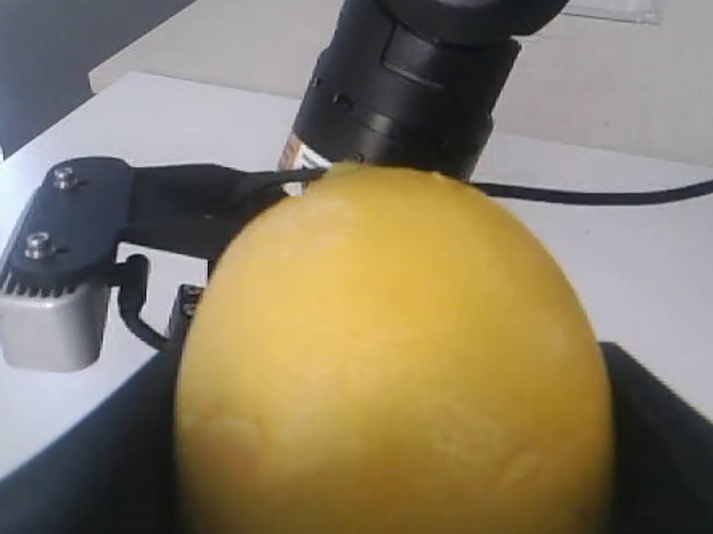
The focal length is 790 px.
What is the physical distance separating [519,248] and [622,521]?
35 millimetres

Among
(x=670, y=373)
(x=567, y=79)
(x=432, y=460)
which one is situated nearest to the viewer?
(x=432, y=460)

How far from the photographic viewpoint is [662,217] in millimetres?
626

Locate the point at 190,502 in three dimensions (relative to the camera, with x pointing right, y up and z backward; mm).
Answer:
(-19, -27, -97)

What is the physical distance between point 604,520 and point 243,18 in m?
0.98

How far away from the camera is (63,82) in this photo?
1.11m

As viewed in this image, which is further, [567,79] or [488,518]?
[567,79]

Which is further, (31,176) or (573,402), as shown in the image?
(31,176)

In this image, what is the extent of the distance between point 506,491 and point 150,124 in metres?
0.76

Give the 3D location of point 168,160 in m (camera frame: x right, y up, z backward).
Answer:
(-0.175, 0.100, -0.735)

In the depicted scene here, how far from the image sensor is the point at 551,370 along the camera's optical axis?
0.307 ft

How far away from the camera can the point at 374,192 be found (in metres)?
0.10

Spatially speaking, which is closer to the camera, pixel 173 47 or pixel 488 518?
pixel 488 518

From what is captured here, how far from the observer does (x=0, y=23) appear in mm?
992

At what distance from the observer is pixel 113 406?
97 mm

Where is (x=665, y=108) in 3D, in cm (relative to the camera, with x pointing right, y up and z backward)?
(31.0, 15.9, -77.8)

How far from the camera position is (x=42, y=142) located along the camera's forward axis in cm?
77.4

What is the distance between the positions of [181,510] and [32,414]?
43.5cm

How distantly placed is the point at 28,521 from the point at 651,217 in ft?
2.02

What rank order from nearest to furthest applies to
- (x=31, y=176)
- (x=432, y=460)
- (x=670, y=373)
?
(x=432, y=460), (x=670, y=373), (x=31, y=176)

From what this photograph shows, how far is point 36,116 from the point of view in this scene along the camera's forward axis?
1.08 metres

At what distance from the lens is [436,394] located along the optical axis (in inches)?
3.48
